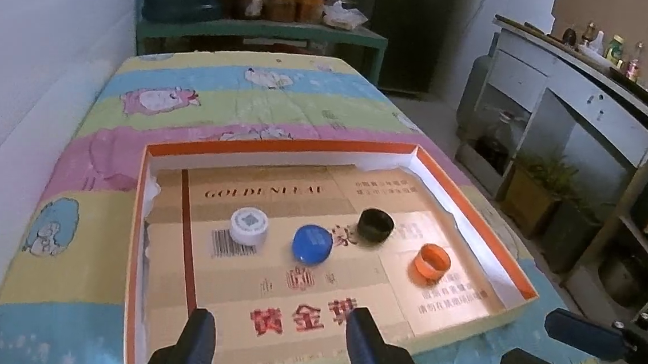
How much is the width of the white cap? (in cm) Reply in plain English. Somewhere near 2.8cm.
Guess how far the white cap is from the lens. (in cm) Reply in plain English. About 26.5cm from the camera.
